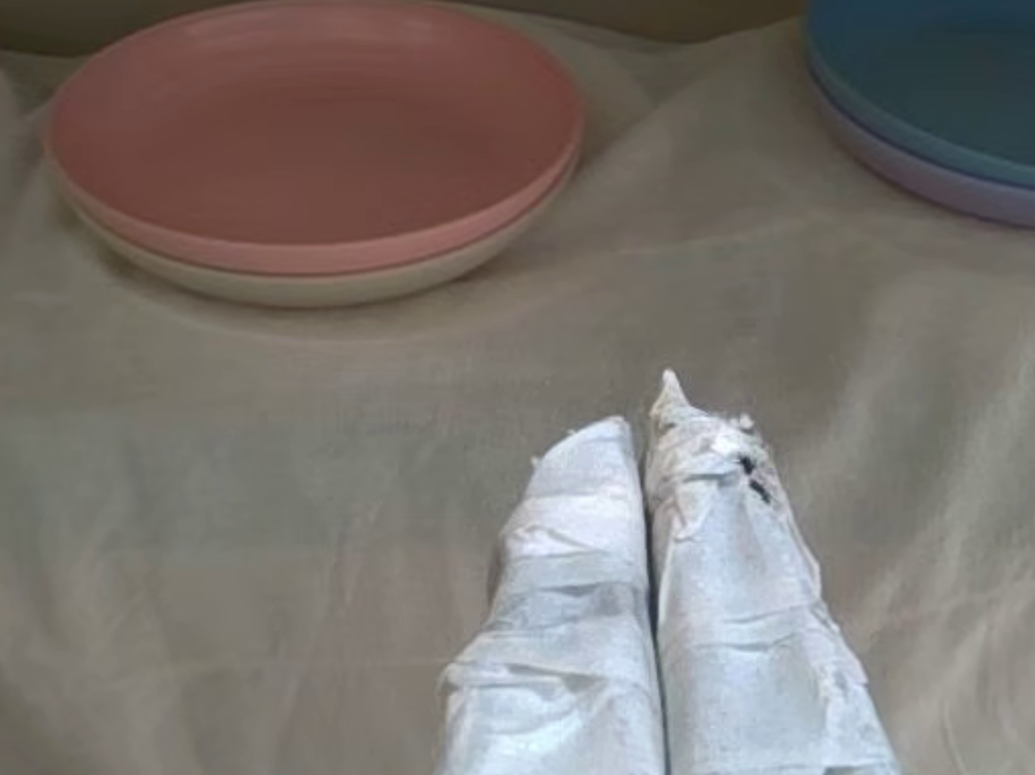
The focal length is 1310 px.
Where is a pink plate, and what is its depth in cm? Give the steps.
Location: (316, 137)
Edge pixels: (45, 136), (580, 136)
Apparent span = 580 - 45 = 535 px
True span ≈ 18.6 cm
Distance from the camera = focal length × true span / apparent span = 1310 × 18.6 / 535 = 45.5 cm
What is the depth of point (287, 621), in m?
0.449
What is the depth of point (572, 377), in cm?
42.4
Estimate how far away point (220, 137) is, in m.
0.489
